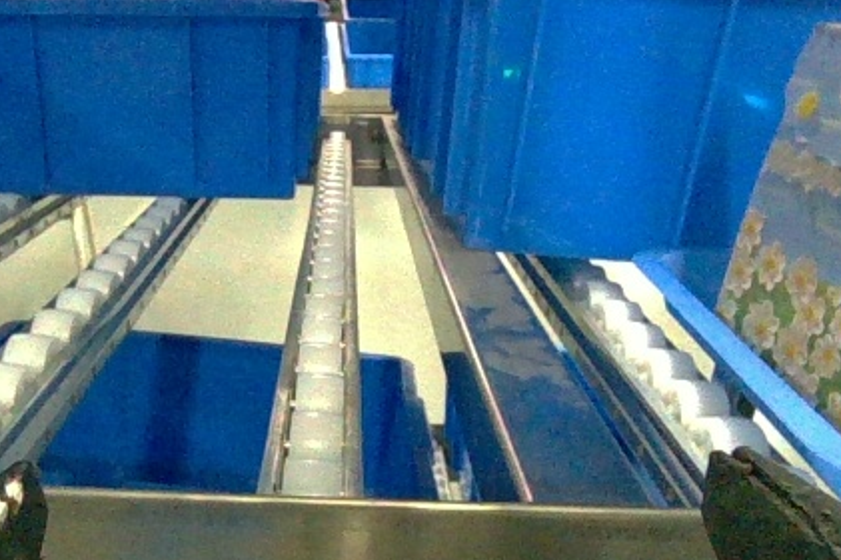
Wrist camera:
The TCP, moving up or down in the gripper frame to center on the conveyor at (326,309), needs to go 0.17 m down.
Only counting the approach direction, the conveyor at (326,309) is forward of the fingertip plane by 0.33 m.
